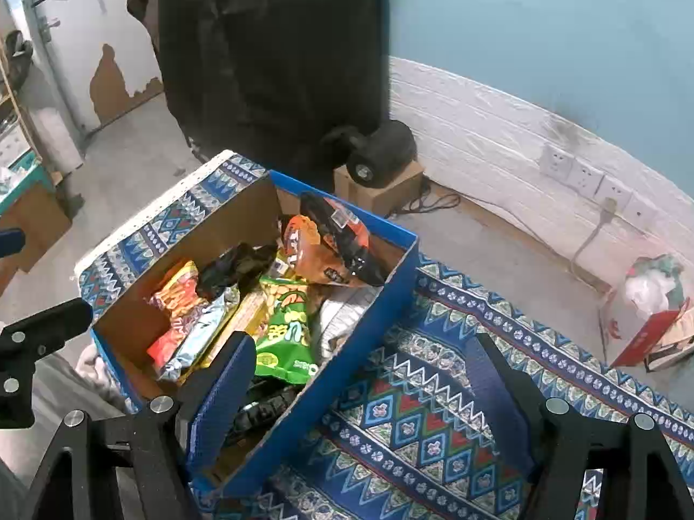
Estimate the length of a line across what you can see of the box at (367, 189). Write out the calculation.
Physical size ~ 27.4 cm
Edges: (335, 192), (421, 186)
Size in the image = sqrt((421 - 335)**2 + (192 - 186)**2) = 86 px
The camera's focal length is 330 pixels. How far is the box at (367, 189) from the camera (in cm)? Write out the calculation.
Distance from the camera = focal length * physical size / size in the image = 330 * 27.4 / 86 = 105.1 cm
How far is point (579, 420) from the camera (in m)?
0.062
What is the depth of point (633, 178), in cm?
57.6
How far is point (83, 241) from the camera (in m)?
1.054
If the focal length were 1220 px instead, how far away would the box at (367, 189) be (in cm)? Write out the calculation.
Distance from the camera = focal length * physical size / size in the image = 1220 * 27.4 / 86 = 388.7 cm
